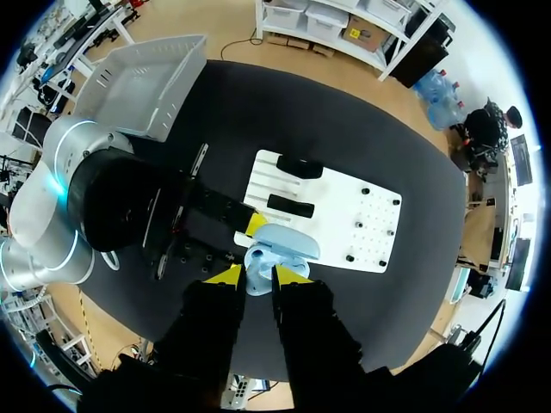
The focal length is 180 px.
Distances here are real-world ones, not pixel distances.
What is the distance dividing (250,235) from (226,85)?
1.035 feet

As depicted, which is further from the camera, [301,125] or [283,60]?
[283,60]

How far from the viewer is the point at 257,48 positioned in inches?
44.41

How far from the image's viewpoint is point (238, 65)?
31.0cm

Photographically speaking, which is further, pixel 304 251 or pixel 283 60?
pixel 283 60

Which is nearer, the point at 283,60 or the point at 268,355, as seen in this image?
the point at 268,355

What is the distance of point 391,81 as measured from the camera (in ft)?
3.719

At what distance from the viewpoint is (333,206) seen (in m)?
0.288

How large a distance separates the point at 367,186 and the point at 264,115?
225 millimetres

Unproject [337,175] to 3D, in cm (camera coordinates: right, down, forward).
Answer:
(12.5, -4.2, 29.1)

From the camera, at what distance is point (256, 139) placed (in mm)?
300

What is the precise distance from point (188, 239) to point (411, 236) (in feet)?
1.358

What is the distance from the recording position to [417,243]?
29.4 cm

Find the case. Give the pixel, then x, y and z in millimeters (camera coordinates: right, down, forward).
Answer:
(274, 248), at (7, 34, 126)

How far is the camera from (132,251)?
0.928 ft

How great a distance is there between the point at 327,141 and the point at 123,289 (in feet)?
1.724

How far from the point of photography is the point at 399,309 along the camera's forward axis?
0.284 metres

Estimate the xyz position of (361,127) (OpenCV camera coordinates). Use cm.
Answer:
(19.3, -14.6, 30.7)
